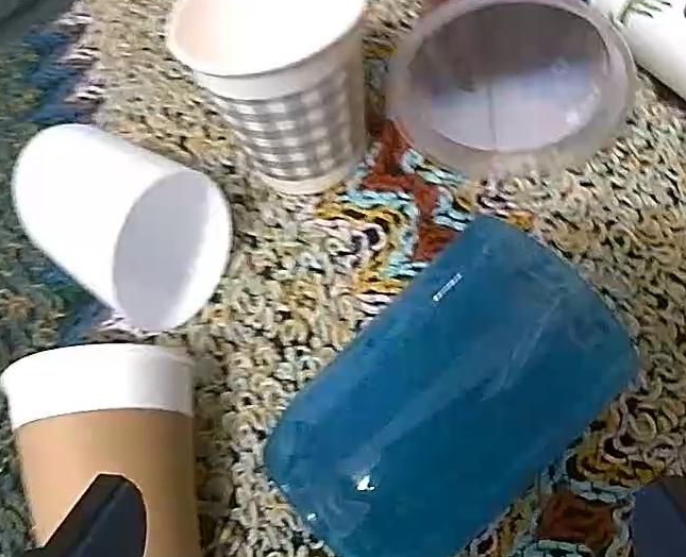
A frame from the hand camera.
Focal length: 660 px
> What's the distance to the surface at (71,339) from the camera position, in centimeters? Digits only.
27.0
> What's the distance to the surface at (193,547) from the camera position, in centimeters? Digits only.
19.4
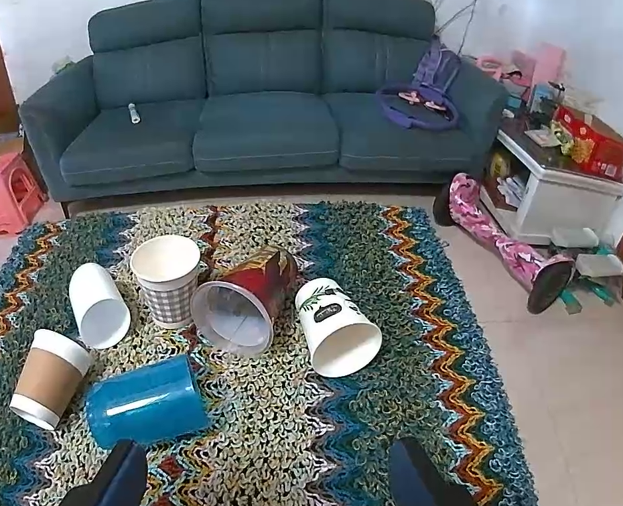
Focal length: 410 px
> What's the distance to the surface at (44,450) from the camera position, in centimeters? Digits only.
29.7
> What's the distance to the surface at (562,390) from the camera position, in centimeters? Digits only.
113.0
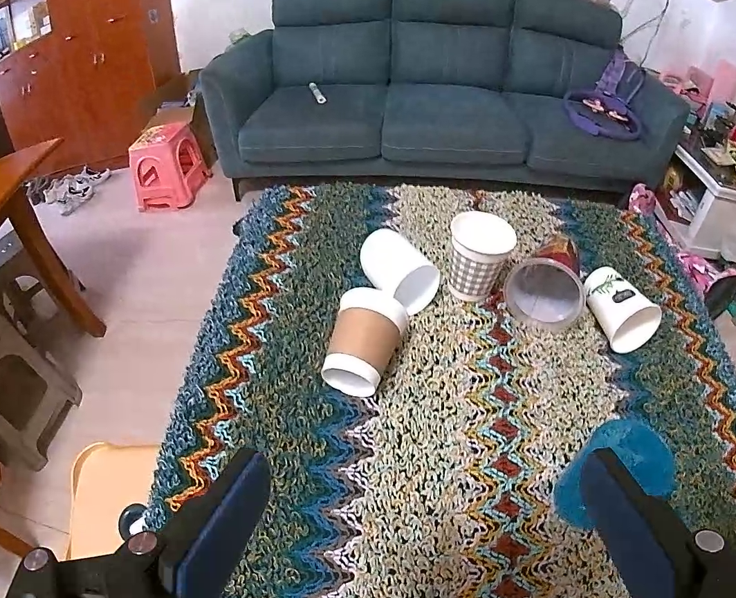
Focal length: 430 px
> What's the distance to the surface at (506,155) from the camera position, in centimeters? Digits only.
150.8
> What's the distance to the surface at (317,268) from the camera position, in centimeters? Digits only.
52.2
